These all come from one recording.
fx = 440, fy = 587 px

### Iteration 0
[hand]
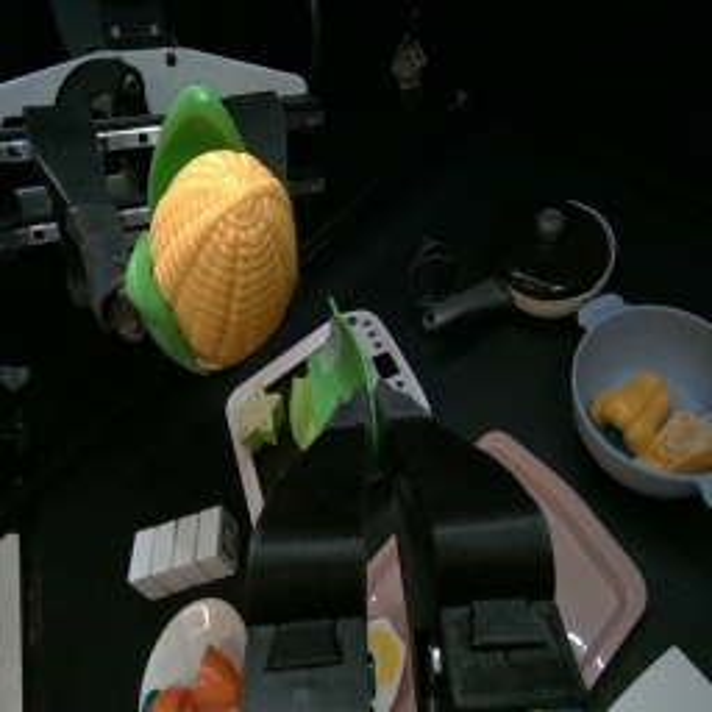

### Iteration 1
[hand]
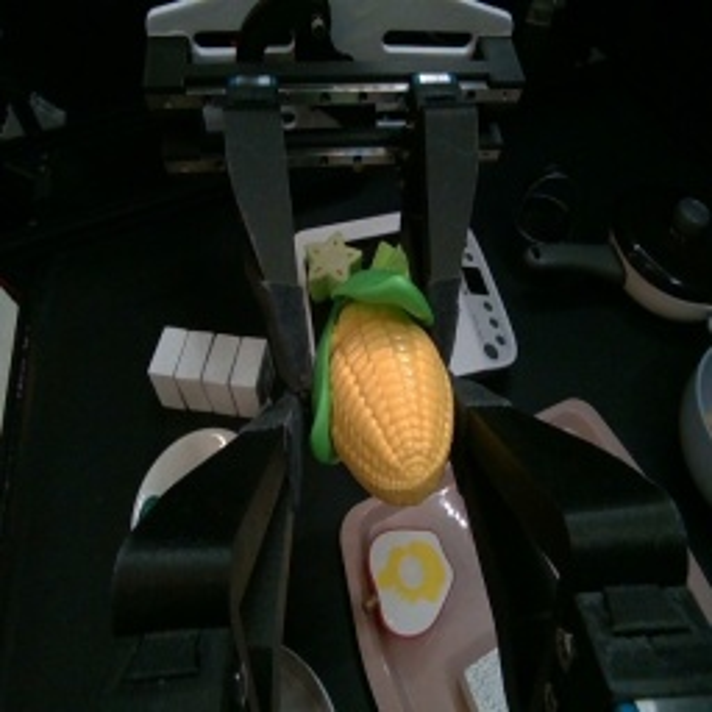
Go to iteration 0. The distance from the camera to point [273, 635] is 7.0 cm.
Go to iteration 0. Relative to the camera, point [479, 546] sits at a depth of 7.2 cm.
